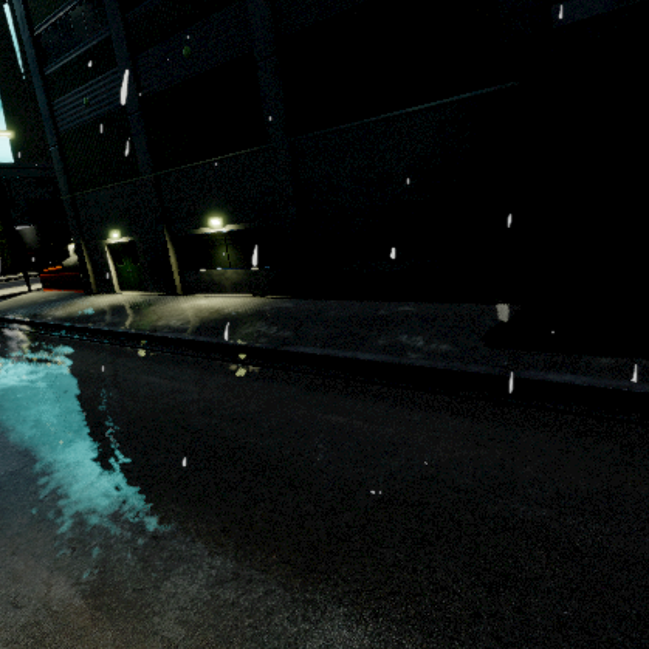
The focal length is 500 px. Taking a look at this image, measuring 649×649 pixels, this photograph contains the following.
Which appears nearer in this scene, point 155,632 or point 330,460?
point 155,632

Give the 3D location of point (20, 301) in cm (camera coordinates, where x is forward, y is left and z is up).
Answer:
(2993, 1713, 126)

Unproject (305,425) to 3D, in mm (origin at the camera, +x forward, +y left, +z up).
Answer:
(7126, 238, -1454)

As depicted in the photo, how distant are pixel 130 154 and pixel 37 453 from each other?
1784 centimetres

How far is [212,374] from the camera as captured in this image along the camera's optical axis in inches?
405

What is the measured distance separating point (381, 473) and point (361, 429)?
3.93 ft

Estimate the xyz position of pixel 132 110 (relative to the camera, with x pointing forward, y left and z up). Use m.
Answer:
(21.04, 7.72, 8.67)

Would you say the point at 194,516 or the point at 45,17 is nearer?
the point at 194,516

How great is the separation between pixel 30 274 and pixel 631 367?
2246 inches

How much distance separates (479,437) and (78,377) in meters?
9.22

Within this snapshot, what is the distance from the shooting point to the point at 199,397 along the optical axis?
8996mm

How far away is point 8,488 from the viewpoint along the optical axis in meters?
6.61

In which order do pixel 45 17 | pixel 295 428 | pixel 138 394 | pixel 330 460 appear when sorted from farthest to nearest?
1. pixel 45 17
2. pixel 138 394
3. pixel 295 428
4. pixel 330 460

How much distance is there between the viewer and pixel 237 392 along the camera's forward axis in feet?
29.3

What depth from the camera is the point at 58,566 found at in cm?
485

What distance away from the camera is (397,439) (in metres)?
6.27

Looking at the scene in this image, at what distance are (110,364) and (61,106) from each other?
18946 millimetres

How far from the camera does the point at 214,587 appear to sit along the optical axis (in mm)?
4195

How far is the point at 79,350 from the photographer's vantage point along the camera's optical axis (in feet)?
46.9

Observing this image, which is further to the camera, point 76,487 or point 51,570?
point 76,487

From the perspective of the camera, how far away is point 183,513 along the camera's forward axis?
5.39m

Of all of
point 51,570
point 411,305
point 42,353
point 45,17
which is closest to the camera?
point 51,570

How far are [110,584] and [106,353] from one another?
9885 mm
